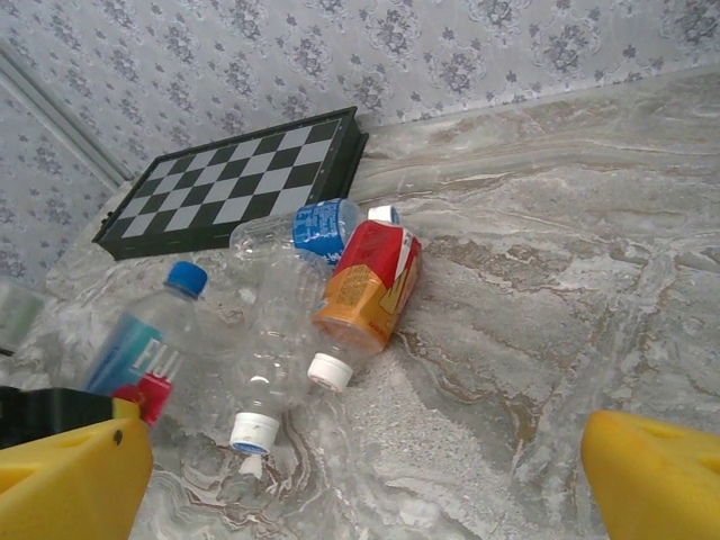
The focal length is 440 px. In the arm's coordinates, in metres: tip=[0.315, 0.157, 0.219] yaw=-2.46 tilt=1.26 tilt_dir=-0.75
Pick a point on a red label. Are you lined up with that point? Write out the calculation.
Red label: pixel (371, 281)
Spot straight below the gripper: below the image
Error right in the image: about -0.050 m
Error up in the image: about 0.182 m
Image right, in the arm's axes = (cos(yaw), sin(yaw)) = (cos(-2.46), sin(-2.46)) = (-0.777, -0.630)
Image up, in the arm's axes = (-sin(yaw), cos(yaw)) = (0.630, -0.777)
Move = error right * image right + error up * image up = -0.050 * (-0.777, -0.630) + 0.182 * (0.630, -0.777) = (0.154, -0.110) m
Target = tip + move = (0.315, 0.157) + (0.154, -0.110) = (0.469, 0.047) m
Distance to move = sqrt(0.154^2 + (-0.110)^2) = 0.189 m
Lined up (within 0.02 m)? 0.189 >= 0.02, so no
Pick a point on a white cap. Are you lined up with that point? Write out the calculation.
White cap: pixel (255, 431)
Spot straight below the gripper: below the image
Error right in the image: about -0.143 m
Error up in the image: about 0.093 m
Image right, in the arm's axes = (cos(yaw), sin(yaw)) = (cos(-2.46), sin(-2.46)) = (-0.777, -0.630)
Image up, in the arm's axes = (-sin(yaw), cos(yaw)) = (0.630, -0.777)
Move = error right * image right + error up * image up = -0.143 * (-0.777, -0.630) + 0.093 * (0.630, -0.777) = (0.170, 0.018) m
Target = tip + move = (0.315, 0.157) + (0.170, 0.018) = (0.485, 0.175) m
Distance to move = sqrt(0.170^2 + 0.018^2) = 0.171 m
Lined up (within 0.02 m)? 0.171 >= 0.02, so no
